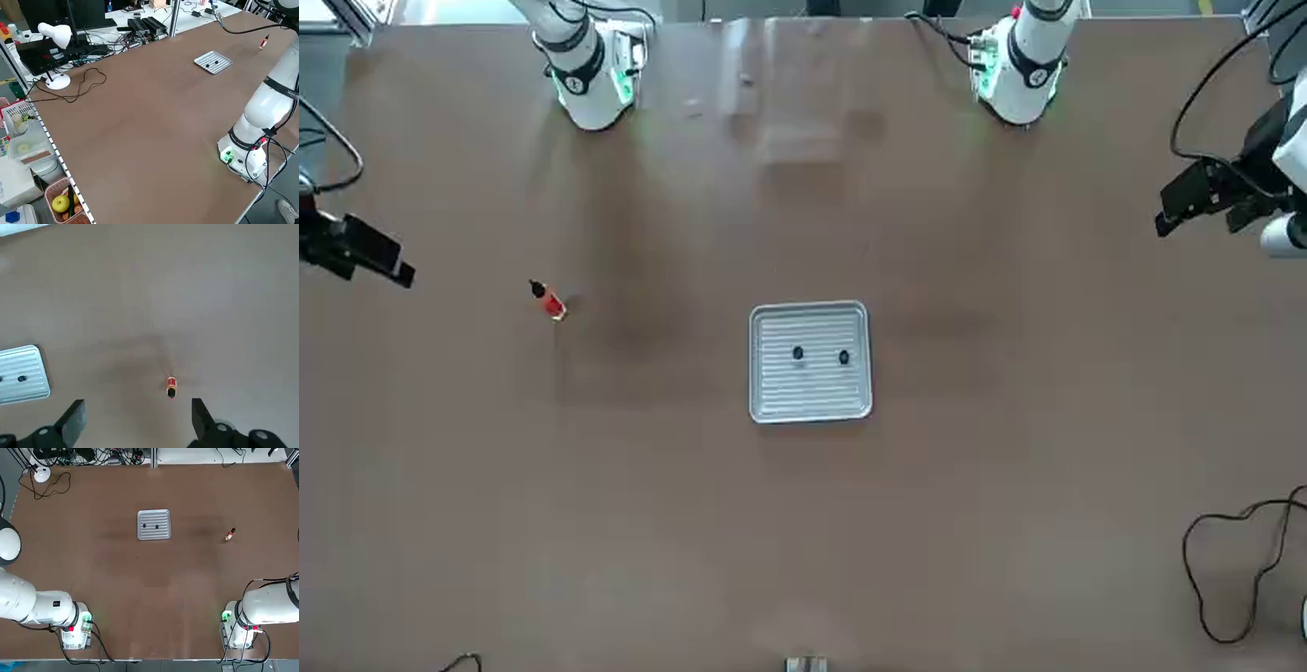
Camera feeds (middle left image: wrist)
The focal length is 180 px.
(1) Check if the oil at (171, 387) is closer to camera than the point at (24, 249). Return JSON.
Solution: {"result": true}
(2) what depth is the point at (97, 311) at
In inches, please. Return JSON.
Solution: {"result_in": 23.8}
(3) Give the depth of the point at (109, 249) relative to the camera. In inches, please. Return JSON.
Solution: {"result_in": 22.6}
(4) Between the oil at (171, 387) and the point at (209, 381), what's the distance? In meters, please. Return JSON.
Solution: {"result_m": 0.150}
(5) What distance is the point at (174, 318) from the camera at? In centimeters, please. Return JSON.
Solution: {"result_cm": 57.8}
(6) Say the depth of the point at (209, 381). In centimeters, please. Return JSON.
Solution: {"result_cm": 58.9}
